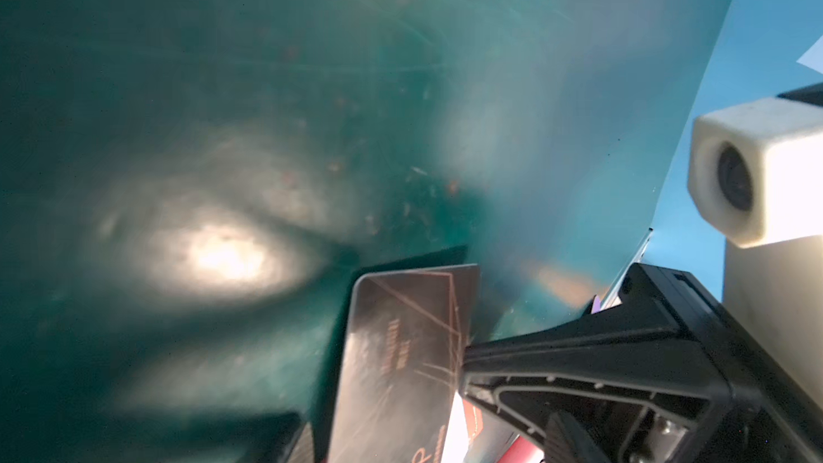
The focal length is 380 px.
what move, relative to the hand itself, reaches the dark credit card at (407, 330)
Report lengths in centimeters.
Left: 1cm, up: 1cm and forward: 2cm

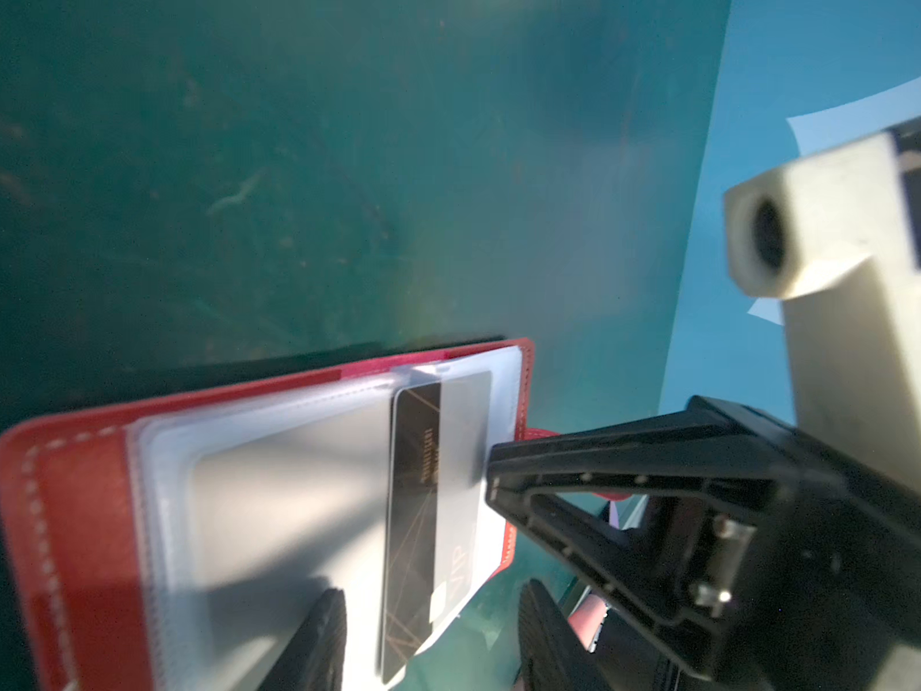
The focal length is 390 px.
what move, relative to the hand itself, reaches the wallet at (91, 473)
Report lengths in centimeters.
Left: 5cm, up: 5cm and back: 2cm

